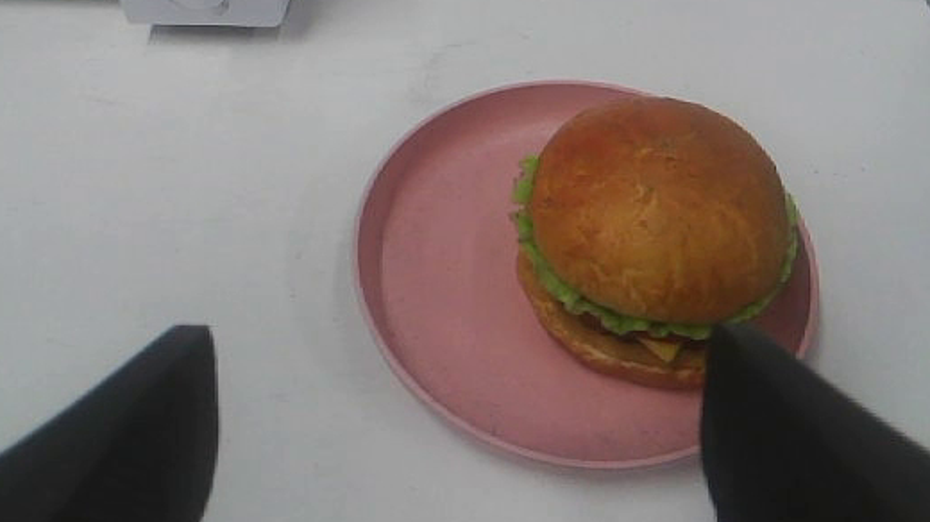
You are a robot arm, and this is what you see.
<question>For a two-finger grasp, how wide is the burger?</question>
<answer>approximately 10.5 cm</answer>
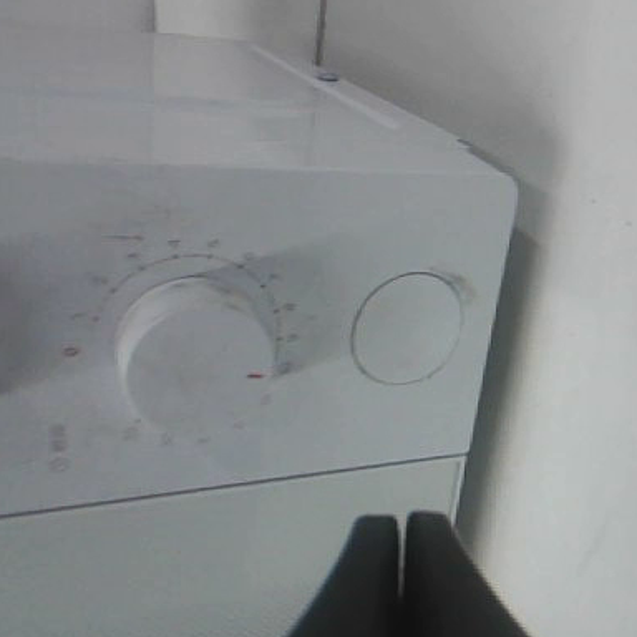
<question>For a two-finger grasp, how wide is the dial seen at (196, 349)?</question>
<answer>approximately 3.7 cm</answer>
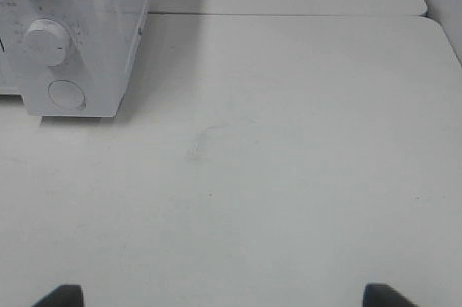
<question>For a two-finger grasp, how wide is the round button seen at (65, 93)?</question>
<answer>approximately 3.4 cm</answer>
